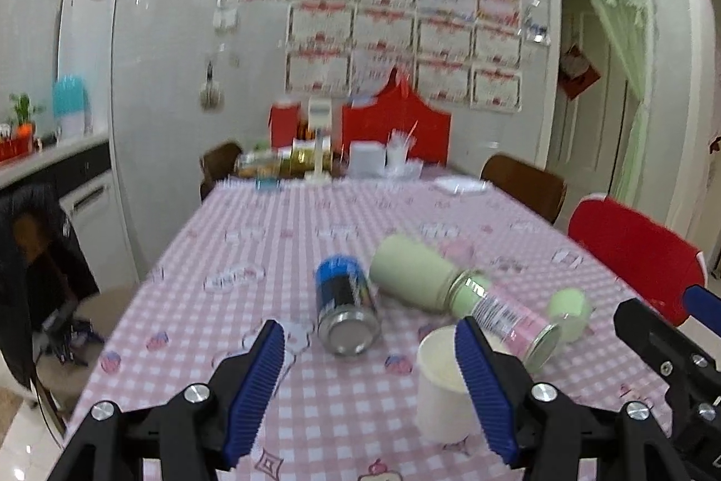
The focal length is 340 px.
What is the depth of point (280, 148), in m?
1.241
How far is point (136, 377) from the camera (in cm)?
28.1
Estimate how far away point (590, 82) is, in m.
1.858
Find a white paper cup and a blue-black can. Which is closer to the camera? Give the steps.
White paper cup: pixel (447, 414), depth ≈ 23.2 cm
Blue-black can: pixel (347, 316), depth ≈ 33.3 cm
Depths: 23.2 < 33.3
Answer: white paper cup
